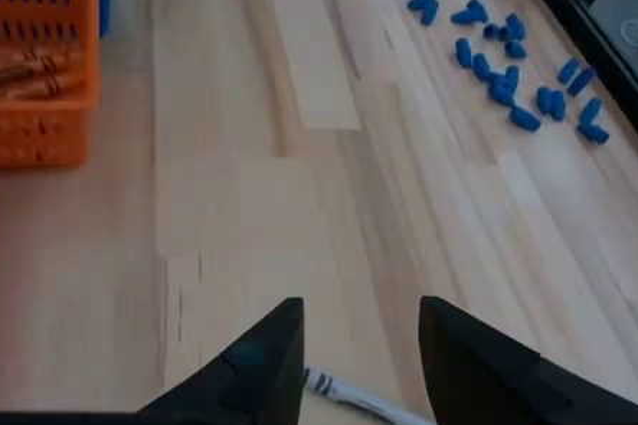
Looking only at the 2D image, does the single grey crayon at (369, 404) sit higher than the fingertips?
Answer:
No.
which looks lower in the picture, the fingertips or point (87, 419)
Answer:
In the picture, point (87, 419) appears lower than the fingertips.
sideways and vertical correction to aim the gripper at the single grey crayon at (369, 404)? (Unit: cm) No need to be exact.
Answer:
That's 1 centimetre to the right and 9 centimetres down.
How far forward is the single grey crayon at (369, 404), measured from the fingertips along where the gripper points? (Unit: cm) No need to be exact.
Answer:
Around 8 centimetres to go.
